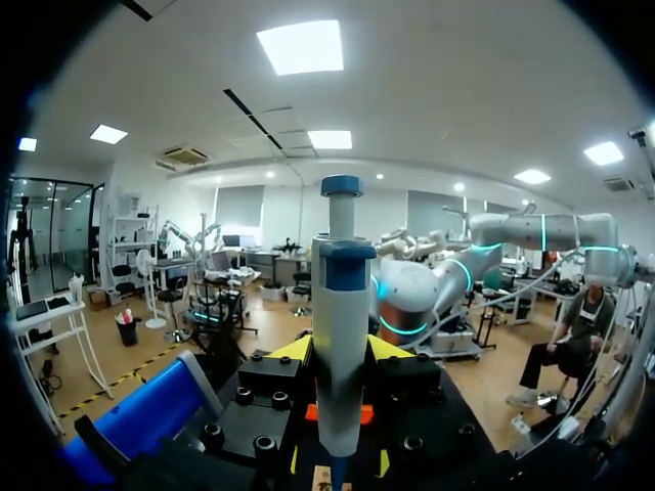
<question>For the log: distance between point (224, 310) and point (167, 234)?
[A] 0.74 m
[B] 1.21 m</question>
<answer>[B]</answer>
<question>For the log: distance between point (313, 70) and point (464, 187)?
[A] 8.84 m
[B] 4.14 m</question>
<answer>[B]</answer>
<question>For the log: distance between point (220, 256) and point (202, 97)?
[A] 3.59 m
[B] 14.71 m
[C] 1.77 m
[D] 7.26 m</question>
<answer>[C]</answer>
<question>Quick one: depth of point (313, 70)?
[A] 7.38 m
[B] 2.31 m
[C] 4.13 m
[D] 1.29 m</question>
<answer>[D]</answer>
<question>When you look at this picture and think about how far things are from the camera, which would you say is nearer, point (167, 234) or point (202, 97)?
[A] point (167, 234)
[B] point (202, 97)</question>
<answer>[B]</answer>
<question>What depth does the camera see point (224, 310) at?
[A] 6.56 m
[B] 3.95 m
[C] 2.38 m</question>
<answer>[C]</answer>
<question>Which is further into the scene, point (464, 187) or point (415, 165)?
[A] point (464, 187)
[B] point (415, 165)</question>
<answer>[A]</answer>
